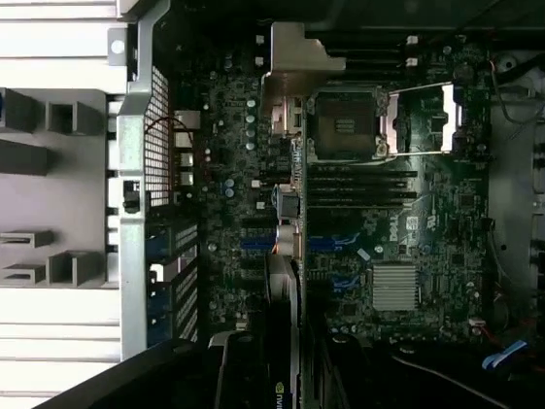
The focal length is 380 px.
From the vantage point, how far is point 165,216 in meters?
0.315

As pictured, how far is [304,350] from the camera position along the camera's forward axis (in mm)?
136

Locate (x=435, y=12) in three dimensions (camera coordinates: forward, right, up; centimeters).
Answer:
(33.3, 14.3, 16.9)

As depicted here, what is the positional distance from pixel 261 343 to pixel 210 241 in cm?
27.9

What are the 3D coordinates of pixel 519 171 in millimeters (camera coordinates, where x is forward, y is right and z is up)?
(392, 252, 34)

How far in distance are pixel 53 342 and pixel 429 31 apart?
50.3cm

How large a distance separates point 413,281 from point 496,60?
23.8cm

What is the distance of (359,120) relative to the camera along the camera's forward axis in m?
0.374

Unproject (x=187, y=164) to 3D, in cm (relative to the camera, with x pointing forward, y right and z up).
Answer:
(36.1, -8.1, 3.8)

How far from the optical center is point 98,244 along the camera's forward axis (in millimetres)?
396

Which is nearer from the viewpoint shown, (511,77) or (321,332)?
(321,332)

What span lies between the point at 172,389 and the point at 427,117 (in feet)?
1.171

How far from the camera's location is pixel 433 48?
372mm

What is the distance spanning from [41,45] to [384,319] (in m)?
0.455

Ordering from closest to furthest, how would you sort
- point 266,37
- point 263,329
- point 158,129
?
point 263,329 < point 158,129 < point 266,37

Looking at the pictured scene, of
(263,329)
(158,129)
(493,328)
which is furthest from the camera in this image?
(493,328)

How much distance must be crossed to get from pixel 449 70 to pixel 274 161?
7.59 inches

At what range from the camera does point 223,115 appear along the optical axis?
37.5cm

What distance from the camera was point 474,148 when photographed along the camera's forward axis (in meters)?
0.376

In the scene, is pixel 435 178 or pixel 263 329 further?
pixel 435 178

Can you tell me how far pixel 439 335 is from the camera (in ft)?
1.263

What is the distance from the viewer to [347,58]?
371mm

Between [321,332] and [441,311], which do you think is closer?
[321,332]
